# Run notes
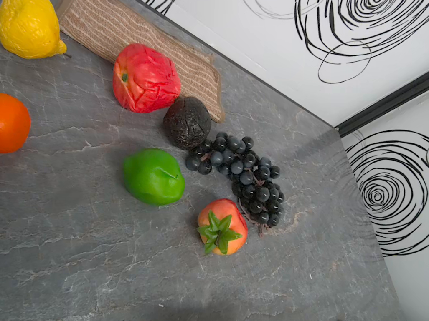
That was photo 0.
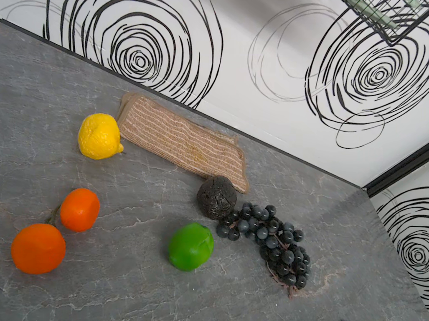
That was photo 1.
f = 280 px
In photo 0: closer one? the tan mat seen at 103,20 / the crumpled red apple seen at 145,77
the crumpled red apple
